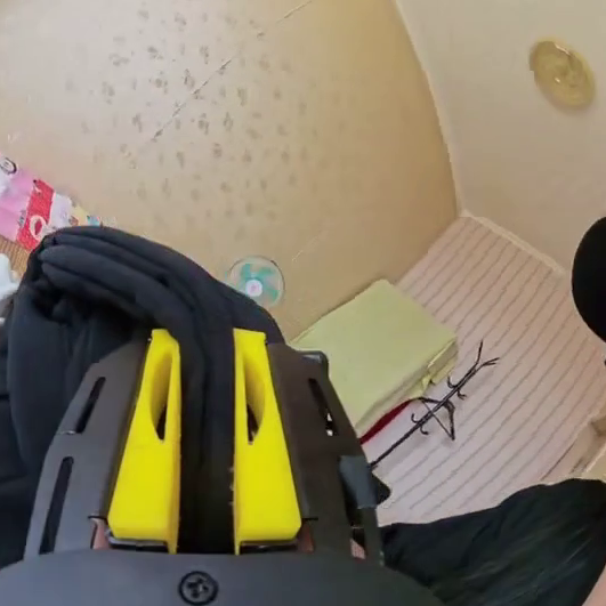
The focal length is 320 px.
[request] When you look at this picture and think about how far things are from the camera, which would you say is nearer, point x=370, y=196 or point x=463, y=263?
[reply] point x=370, y=196
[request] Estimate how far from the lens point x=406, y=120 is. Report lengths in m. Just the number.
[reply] 2.18
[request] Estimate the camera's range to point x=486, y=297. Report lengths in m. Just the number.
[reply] 2.81
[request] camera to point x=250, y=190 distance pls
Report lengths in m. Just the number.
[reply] 1.85
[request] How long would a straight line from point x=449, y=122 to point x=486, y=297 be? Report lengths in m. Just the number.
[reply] 1.51
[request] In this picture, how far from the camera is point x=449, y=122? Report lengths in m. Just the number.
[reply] 2.30
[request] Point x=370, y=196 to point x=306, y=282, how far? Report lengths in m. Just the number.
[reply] 0.82
